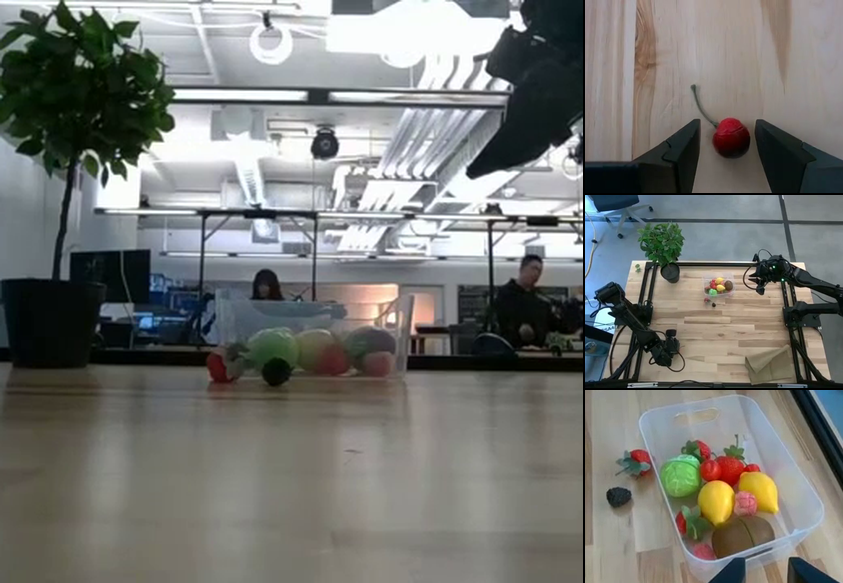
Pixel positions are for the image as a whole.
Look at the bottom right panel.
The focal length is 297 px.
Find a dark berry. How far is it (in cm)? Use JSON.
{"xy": [617, 495], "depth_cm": 33.5}
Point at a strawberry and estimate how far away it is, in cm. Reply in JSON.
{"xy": [635, 463], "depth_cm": 35.3}
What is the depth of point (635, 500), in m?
0.354
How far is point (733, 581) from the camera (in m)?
0.083
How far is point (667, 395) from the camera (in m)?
0.457
